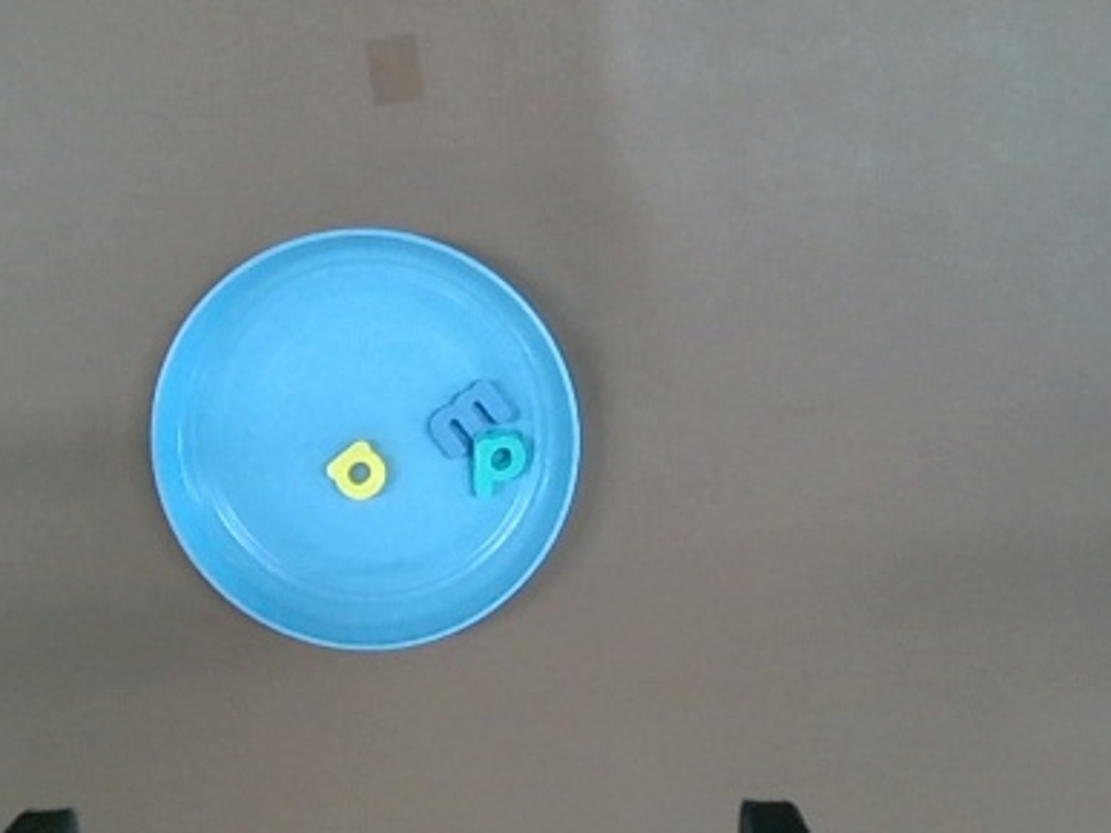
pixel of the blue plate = [248, 541]
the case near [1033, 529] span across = Not in the image
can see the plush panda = No
